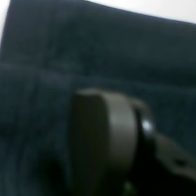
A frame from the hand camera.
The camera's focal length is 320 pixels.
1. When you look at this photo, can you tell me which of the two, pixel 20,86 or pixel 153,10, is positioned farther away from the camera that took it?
Pixel 153,10
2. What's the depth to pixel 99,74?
16.2 cm
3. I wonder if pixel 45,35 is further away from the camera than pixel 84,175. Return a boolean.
True
